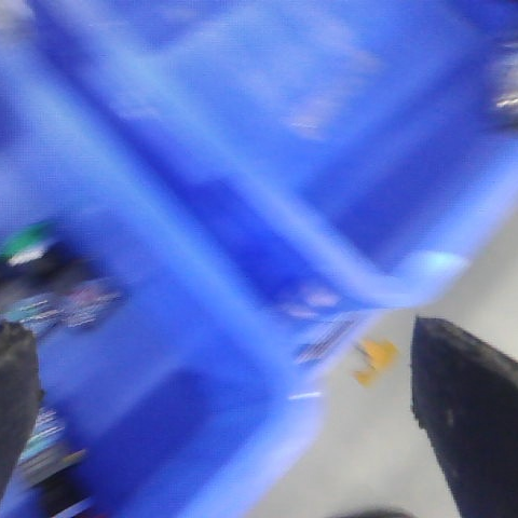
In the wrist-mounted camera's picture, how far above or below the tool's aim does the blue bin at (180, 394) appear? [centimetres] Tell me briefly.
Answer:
That's 15.7 centimeters down, gripper frame.
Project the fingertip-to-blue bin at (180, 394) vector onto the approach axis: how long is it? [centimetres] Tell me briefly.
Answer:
20.7 centimeters forward.
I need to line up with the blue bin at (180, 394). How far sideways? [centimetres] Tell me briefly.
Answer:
I'd say 2.4 centimeters to the left.
